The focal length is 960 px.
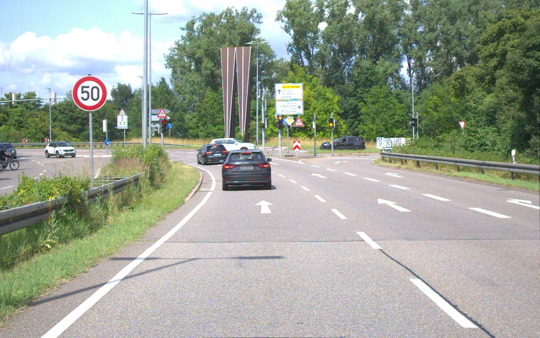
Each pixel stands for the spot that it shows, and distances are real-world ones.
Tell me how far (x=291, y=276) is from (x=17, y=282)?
3193 millimetres

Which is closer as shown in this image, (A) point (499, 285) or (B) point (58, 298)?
(B) point (58, 298)

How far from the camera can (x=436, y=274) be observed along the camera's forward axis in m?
11.7

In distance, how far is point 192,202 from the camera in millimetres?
25996

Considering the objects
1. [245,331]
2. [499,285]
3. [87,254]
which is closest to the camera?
[245,331]

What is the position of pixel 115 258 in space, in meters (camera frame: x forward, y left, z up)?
(13.27, 2.10, -1.27)

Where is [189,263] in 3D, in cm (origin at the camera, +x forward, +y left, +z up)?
(1274, 104, -128)

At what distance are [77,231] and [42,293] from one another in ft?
18.0

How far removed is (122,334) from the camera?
25.7 feet

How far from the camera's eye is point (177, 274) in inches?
459

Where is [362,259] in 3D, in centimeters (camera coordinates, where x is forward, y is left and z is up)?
(1319, -130, -128)

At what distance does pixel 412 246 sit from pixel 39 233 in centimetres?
561

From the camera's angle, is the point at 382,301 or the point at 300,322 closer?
the point at 300,322

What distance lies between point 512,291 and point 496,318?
5.71 ft

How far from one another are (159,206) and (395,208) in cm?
570

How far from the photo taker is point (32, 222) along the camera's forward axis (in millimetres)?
13018

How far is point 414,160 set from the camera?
53.2 meters

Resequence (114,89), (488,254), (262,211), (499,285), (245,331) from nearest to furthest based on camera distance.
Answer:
(245,331) < (499,285) < (488,254) < (114,89) < (262,211)

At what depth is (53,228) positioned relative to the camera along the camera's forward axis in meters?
13.8

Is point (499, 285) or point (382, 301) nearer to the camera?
point (382, 301)

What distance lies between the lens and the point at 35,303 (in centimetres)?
916

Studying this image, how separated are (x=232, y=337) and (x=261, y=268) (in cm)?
452

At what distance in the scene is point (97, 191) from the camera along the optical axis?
675 inches
